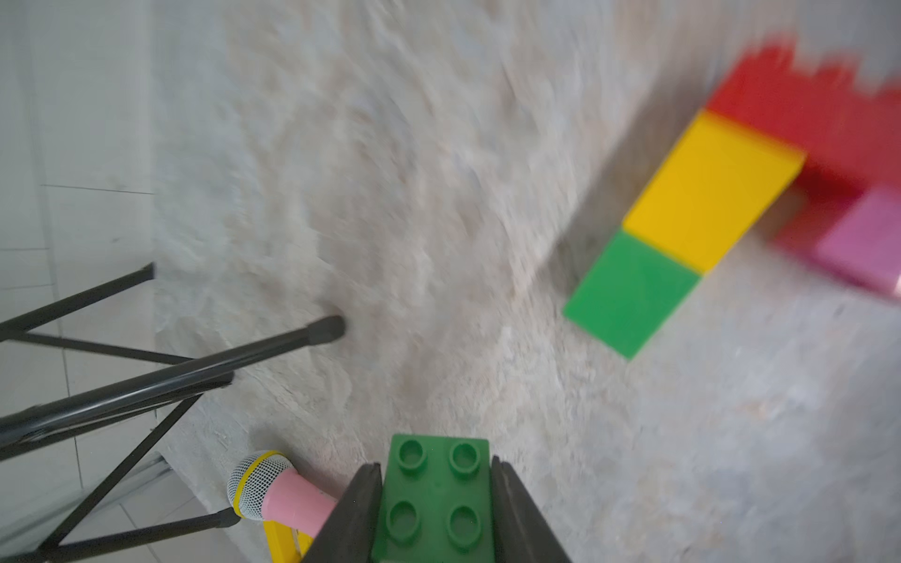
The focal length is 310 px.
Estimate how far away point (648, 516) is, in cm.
15.8
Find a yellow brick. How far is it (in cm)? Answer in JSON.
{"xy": [727, 169], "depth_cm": 10.3}
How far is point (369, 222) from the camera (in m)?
0.21
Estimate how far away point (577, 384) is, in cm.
16.3
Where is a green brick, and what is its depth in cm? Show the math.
Pixel: (436, 493)
Edges: (382, 498), (490, 498)
Apparent span = 490 - 382 = 108 px
Real span: about 2.7 cm
Distance = focal length * real span / apparent span = 310 * 2.7 / 108 = 7.8 cm
